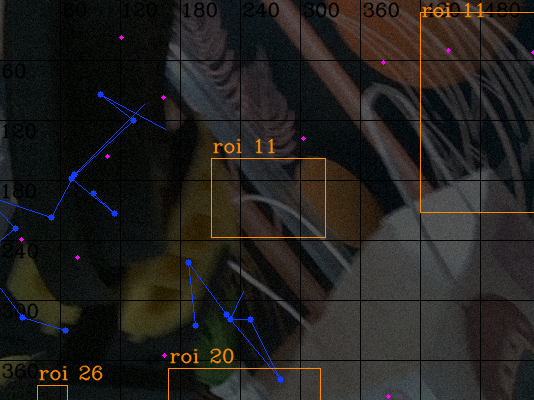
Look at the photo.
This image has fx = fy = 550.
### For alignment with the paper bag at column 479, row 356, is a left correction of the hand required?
no

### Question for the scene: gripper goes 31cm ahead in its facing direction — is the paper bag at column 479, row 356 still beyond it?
no

